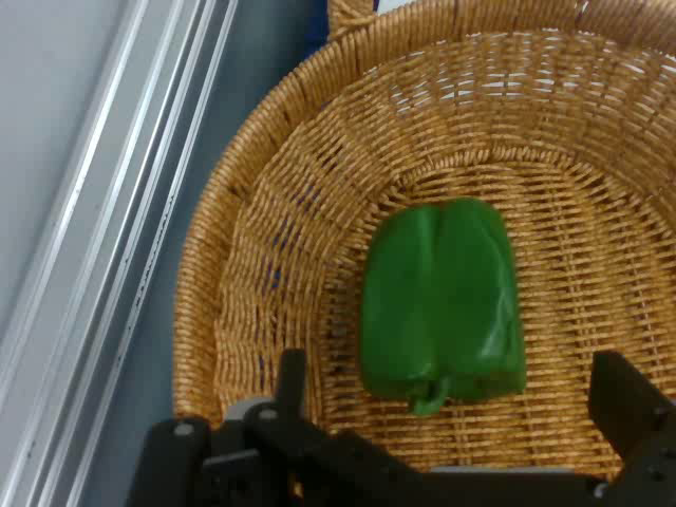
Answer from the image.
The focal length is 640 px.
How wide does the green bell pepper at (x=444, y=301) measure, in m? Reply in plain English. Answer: Edge to edge, the green bell pepper at (x=444, y=301) spans 0.061 m.
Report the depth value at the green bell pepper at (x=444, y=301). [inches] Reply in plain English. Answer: From the lens, the green bell pepper at (x=444, y=301) is about 9.7 in away.
